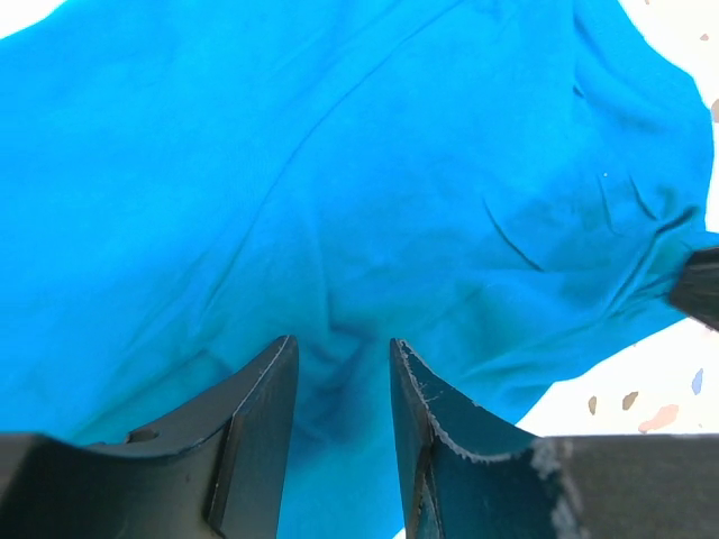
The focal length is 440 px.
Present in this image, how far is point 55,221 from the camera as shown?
135mm

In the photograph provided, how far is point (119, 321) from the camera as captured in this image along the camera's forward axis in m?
0.142

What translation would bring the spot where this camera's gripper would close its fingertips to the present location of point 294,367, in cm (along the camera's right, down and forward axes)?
(-1.4, 0.5, -1.4)

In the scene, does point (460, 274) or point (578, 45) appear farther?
point (578, 45)

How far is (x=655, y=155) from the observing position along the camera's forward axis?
0.218 metres

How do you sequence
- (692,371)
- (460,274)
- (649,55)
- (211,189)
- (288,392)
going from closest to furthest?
1. (288,392)
2. (211,189)
3. (460,274)
4. (649,55)
5. (692,371)

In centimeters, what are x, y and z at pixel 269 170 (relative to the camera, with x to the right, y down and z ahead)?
(-3.4, -3.6, 15.4)

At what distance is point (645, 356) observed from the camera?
0.229 m

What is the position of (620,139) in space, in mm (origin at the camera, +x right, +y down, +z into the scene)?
(124, -65, 212)

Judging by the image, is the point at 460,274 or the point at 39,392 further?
the point at 460,274

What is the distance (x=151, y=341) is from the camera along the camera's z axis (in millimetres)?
146

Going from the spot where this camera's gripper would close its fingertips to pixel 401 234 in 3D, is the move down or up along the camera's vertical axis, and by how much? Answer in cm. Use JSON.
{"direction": "up", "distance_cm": 4.0}

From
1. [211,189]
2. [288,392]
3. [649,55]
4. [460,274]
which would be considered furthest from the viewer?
[649,55]

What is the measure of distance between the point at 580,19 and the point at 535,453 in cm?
23.2

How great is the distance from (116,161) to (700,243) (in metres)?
0.266

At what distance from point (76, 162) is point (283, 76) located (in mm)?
74

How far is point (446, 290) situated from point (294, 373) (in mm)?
70

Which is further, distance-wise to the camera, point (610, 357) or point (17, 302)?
point (610, 357)

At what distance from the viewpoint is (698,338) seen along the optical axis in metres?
0.242

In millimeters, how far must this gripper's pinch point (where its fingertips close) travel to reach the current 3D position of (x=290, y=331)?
20

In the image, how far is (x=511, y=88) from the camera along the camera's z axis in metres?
0.188

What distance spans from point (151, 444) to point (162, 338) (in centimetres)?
9.2

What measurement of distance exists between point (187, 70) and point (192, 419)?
12.0 cm

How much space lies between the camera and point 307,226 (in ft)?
0.521

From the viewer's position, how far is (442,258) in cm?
18.1

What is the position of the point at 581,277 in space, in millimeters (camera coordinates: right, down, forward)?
(99, 2, 201)

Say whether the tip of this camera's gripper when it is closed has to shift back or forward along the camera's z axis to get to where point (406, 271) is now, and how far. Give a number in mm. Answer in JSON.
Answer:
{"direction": "forward", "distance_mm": 26}
